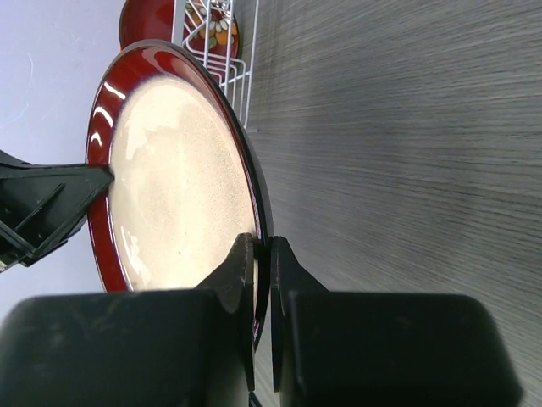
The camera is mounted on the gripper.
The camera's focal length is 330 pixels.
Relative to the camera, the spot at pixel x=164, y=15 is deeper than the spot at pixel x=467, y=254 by 0.266 m.
